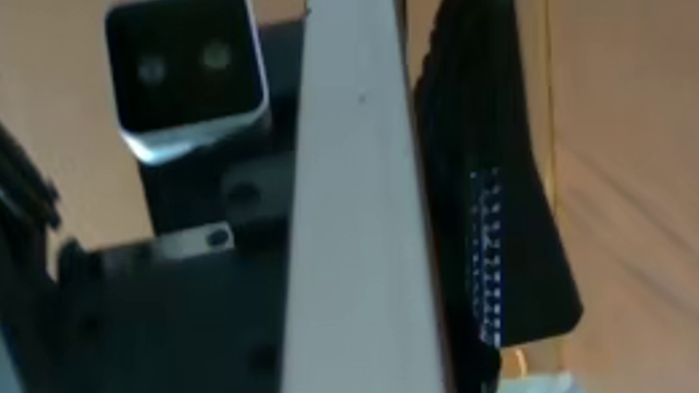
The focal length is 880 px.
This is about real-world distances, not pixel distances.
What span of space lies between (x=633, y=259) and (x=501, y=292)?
57.5 centimetres

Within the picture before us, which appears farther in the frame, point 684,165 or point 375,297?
point 684,165

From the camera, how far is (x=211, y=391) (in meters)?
0.182

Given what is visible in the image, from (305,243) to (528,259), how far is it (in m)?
0.080

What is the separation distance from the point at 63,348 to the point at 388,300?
5.21 inches

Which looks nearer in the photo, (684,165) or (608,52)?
(684,165)

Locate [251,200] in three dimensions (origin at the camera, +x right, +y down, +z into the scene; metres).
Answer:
(-0.024, 0.001, 0.213)

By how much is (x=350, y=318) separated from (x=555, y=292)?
0.092 m

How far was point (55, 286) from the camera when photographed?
0.207 meters

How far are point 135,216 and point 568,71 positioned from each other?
419mm

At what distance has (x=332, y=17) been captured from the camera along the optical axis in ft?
0.414

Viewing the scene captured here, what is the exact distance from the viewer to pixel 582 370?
880 mm

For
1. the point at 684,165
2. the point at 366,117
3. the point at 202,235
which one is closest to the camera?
the point at 366,117

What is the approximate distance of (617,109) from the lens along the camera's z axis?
683 millimetres

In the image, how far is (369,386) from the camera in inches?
3.18

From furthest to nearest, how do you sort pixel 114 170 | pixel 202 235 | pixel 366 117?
pixel 114 170, pixel 202 235, pixel 366 117

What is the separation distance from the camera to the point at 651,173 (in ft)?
2.110

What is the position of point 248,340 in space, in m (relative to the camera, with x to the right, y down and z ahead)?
(-0.022, 0.031, 0.191)

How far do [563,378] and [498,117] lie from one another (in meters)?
0.883

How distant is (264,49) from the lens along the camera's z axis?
0.244 metres

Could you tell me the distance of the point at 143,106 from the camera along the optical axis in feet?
0.771

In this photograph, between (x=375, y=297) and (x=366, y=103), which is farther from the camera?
(x=366, y=103)

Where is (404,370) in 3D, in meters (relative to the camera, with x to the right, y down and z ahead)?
(0.005, 0.016, 0.082)
